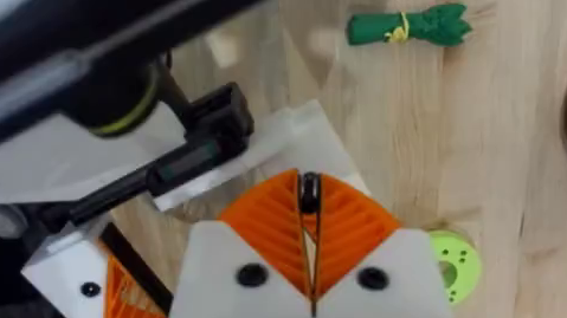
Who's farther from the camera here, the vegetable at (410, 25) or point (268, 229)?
vegetable at (410, 25)
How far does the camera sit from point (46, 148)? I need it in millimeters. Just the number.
159
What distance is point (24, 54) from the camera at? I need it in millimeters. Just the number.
81
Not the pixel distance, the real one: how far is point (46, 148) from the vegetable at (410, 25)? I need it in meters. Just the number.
0.282
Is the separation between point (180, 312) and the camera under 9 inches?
Yes.
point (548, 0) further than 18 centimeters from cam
Yes.
